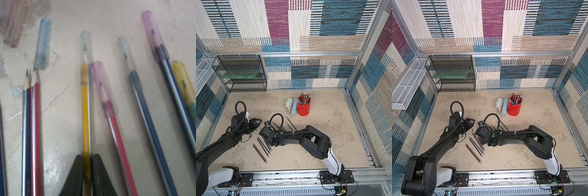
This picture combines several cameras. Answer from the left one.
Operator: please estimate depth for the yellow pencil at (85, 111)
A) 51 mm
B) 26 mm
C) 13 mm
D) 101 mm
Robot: D
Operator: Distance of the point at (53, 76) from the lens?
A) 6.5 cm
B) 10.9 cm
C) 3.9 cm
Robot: B
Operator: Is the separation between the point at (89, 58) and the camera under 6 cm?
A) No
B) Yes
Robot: A
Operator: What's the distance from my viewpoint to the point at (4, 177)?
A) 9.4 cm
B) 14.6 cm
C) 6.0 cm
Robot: A
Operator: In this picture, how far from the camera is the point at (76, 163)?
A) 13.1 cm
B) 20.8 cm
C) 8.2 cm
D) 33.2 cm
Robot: C
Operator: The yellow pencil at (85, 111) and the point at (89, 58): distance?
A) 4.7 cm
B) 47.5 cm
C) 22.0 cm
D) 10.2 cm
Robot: A
